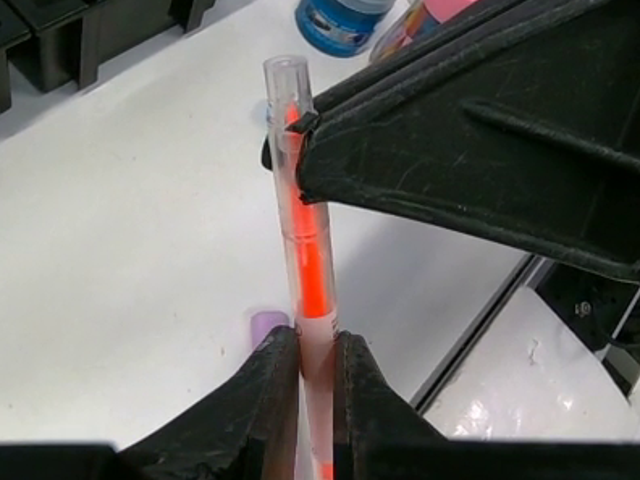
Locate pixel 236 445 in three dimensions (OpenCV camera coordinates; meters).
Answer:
(-0.010, 0.026, 0.078)

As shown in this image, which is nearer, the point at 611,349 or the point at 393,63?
the point at 393,63

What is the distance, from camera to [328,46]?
19.41 inches

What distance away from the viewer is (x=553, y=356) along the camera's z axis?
464 mm

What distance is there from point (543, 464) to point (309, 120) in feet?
0.30

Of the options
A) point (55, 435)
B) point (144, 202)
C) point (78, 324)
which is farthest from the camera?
point (144, 202)

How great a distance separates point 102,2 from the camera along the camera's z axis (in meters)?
0.35

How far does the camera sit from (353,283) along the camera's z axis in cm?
43.2

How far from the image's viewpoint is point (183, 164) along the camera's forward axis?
1.378 feet

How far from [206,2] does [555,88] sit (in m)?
0.37

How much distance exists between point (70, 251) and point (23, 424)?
9.9 centimetres

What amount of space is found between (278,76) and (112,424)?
0.28m

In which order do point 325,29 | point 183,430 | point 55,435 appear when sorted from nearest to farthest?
point 183,430
point 55,435
point 325,29

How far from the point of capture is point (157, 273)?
385 mm

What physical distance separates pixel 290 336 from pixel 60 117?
323mm

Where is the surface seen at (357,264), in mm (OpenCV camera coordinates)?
(26, 17, 440)

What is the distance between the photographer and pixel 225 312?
1.285 feet

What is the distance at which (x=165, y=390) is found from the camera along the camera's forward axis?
361mm

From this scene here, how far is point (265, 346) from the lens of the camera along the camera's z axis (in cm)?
12.9

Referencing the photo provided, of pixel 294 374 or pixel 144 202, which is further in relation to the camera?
pixel 144 202

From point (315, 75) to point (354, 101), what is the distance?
0.39 meters

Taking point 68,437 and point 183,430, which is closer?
point 183,430

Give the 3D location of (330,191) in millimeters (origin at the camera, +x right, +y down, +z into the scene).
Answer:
(2, -9, 117)
